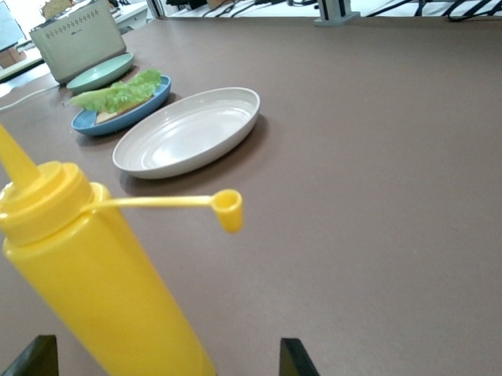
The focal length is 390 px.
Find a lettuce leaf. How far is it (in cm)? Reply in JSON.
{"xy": [116, 98], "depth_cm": 66.4}
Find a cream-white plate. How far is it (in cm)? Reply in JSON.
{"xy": [196, 129], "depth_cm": 51.9}
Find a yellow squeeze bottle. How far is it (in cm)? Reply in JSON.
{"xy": [71, 244], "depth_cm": 14.1}
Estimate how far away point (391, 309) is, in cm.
21.9
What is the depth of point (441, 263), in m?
0.231
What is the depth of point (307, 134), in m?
0.412
